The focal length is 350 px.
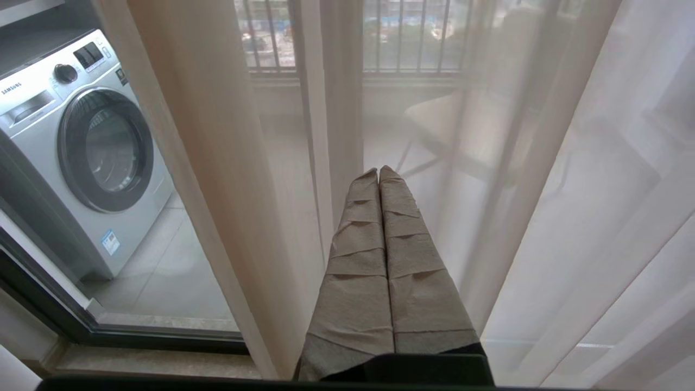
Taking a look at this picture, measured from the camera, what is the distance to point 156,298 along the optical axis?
1.345 m

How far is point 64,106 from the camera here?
3.568ft

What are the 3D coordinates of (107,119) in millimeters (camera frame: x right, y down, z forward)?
(-883, -299, 1259)

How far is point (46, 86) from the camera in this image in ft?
3.412

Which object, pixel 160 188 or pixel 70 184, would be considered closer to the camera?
pixel 70 184

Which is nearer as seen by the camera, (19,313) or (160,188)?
(19,313)

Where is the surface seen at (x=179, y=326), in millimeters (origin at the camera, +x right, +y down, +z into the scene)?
(-603, 436, 1229)

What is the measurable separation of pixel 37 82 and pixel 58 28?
0.281m

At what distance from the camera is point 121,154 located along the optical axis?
1.345 m

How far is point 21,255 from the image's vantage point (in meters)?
0.956

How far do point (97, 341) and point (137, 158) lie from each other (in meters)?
0.690

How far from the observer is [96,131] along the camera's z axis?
1211mm

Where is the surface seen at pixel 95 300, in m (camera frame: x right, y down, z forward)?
(-0.941, 0.358, 1.281)

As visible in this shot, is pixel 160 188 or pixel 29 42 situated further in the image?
pixel 160 188

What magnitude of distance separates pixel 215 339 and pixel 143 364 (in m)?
0.243

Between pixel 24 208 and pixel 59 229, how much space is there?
12.5cm

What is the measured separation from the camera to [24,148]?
0.983m

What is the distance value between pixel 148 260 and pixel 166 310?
271mm

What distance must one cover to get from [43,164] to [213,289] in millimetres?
677

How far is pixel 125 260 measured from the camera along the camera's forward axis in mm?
1413

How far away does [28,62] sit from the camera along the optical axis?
100.4 centimetres
